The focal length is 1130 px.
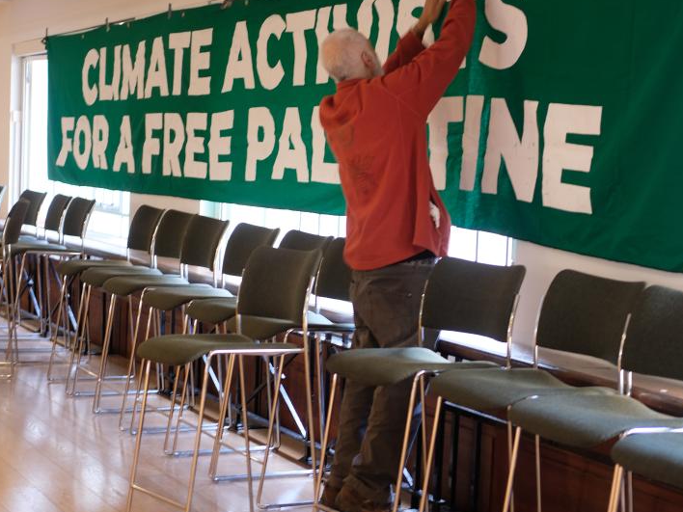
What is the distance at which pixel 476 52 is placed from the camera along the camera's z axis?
447cm

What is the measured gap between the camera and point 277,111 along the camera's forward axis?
19.4 ft

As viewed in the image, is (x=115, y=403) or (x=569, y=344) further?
(x=115, y=403)

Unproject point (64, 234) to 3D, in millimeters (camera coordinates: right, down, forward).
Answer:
(-1923, -147, 7801)

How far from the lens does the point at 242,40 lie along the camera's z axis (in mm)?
6291

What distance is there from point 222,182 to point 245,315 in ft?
7.03

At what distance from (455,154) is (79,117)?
4649 millimetres

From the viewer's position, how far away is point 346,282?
193 inches

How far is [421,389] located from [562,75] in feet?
4.11

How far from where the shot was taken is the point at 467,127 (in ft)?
14.9

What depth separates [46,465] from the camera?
15.9 ft

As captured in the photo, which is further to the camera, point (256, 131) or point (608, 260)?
point (256, 131)

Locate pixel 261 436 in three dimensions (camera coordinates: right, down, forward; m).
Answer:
(-0.39, 0.88, 5.53)

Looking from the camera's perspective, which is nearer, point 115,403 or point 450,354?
point 450,354

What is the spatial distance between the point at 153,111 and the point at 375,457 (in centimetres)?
391

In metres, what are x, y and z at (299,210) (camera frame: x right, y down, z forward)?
(-0.21, -0.23, 5.74)

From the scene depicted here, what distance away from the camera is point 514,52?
169 inches

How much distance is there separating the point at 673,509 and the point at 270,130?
3.21 m

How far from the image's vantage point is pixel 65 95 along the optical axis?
8.73 m

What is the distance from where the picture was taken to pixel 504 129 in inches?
171

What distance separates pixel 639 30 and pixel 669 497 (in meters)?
1.53

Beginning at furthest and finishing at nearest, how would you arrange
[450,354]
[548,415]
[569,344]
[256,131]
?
[256,131]
[450,354]
[569,344]
[548,415]

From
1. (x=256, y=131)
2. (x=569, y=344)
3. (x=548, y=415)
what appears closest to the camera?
(x=548, y=415)
